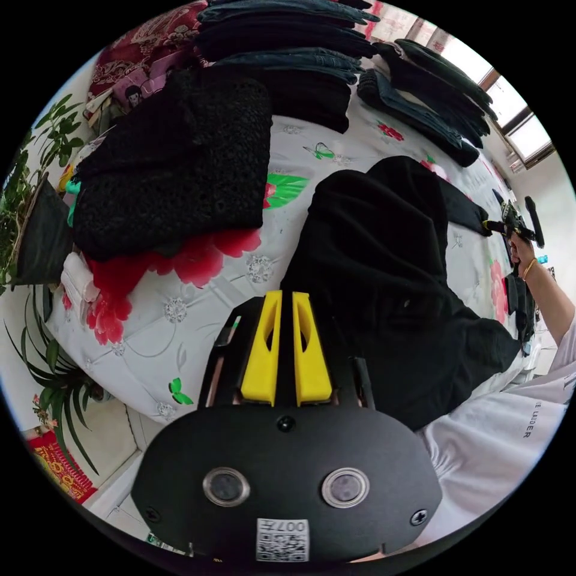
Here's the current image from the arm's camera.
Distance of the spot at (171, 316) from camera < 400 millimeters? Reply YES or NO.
YES
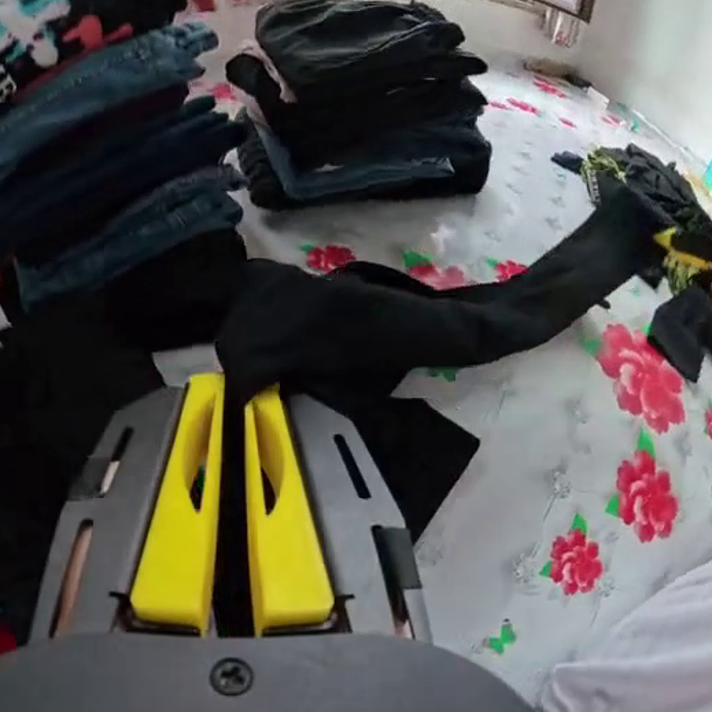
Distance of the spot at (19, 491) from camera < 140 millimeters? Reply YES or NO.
NO
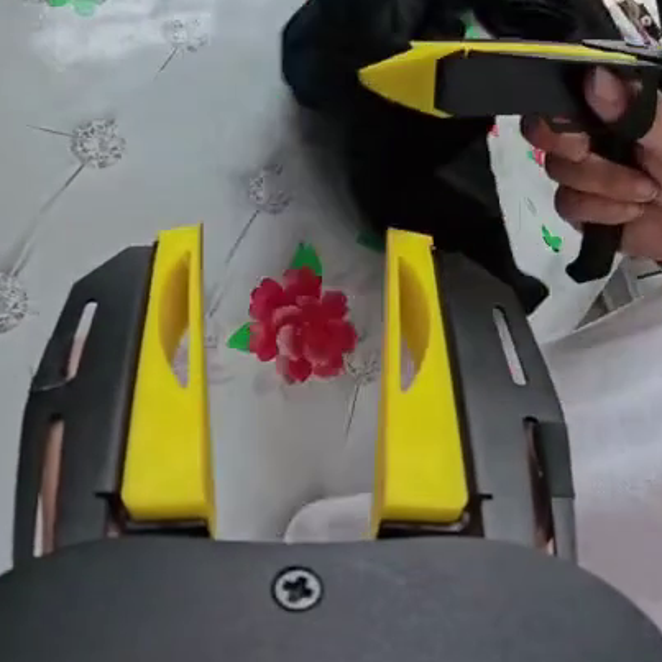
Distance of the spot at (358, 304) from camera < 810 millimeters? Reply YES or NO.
YES
